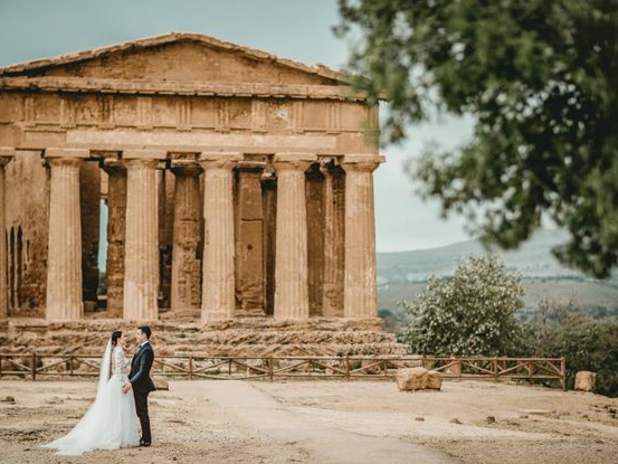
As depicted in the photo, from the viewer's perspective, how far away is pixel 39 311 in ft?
134

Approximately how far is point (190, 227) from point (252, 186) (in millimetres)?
3527

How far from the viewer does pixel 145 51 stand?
1543 inches

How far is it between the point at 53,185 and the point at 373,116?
35.9 feet

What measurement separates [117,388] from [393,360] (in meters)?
20.3

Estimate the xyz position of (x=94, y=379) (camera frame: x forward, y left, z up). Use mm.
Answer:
(33747, 6300, -4331)

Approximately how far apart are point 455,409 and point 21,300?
20322 mm

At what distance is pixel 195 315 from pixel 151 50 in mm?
9716

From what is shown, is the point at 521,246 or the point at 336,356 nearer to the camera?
the point at 521,246

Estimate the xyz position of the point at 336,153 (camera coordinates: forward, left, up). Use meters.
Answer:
(40.05, -0.97, 2.72)

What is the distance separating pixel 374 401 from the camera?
28819 millimetres

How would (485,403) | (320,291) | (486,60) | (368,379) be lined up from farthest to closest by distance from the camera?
(320,291), (368,379), (485,403), (486,60)

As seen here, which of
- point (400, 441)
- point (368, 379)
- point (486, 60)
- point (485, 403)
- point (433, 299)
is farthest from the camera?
point (433, 299)

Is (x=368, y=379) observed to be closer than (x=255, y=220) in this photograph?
Yes

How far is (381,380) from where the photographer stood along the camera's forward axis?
117 ft

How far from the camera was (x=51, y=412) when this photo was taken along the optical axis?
2435cm

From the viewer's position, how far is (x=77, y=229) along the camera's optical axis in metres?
38.2

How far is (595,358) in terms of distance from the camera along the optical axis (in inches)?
2126

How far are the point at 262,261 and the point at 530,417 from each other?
64.0 feet

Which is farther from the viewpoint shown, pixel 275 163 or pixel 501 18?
pixel 275 163

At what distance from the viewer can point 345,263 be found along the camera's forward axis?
39.8 meters

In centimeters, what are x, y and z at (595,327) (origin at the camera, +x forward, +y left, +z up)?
(6192, -1531, -508)

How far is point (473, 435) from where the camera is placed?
21731 mm
